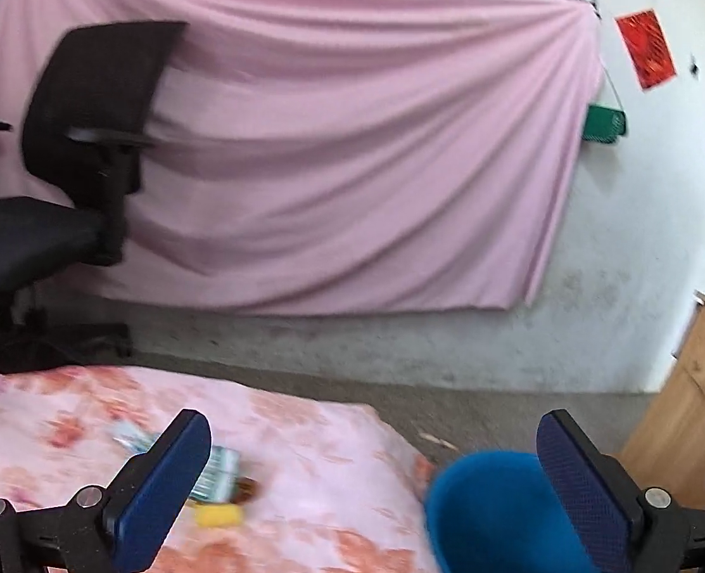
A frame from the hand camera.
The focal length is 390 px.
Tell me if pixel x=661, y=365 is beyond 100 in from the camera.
No.
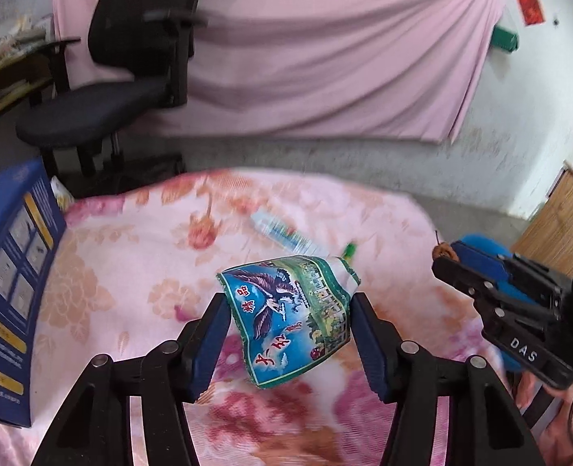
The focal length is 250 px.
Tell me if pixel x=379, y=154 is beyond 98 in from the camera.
No.
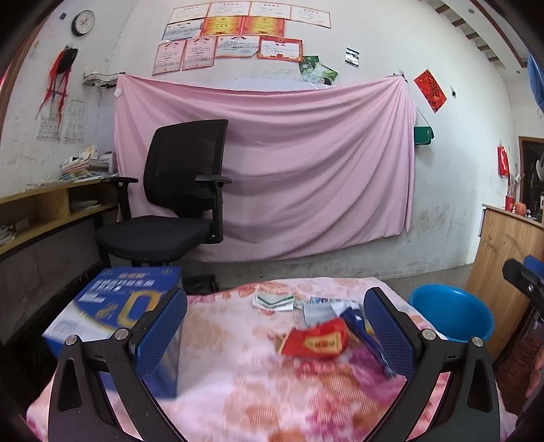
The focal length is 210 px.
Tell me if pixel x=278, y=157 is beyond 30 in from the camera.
Yes.
